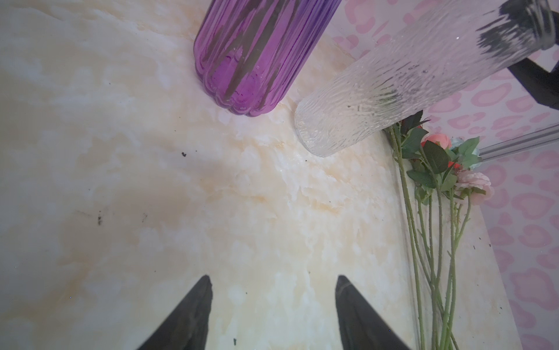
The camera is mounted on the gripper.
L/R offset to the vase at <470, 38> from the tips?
right: 15.9 cm
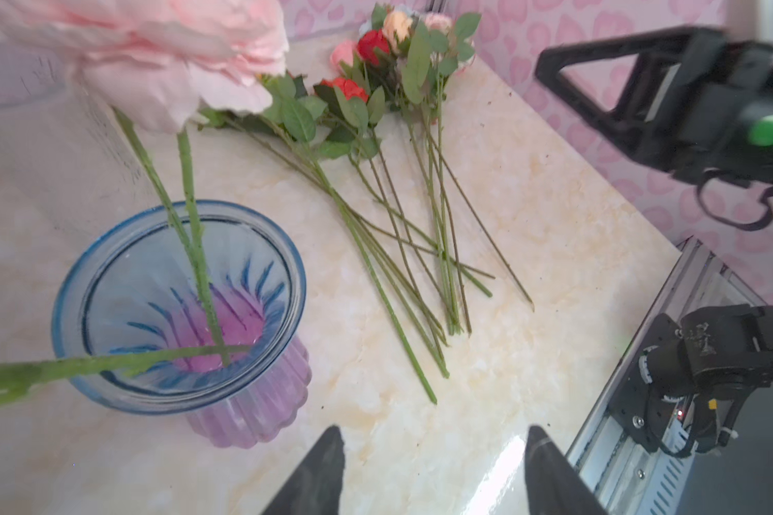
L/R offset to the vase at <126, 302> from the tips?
left: 14.9 cm
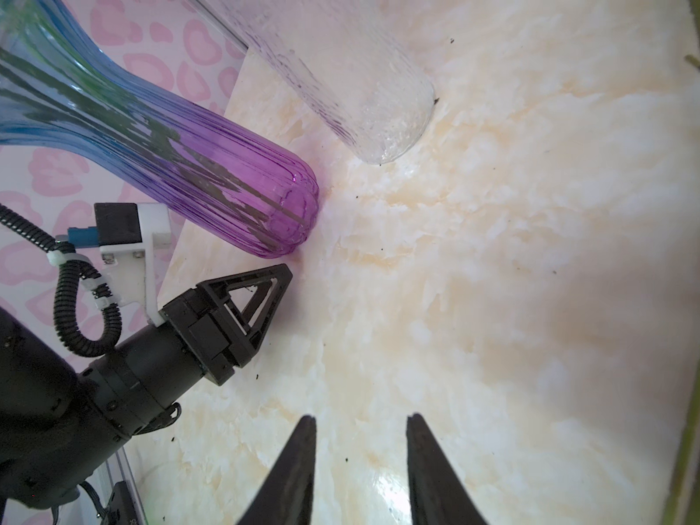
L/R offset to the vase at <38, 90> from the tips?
left: 19.4 cm
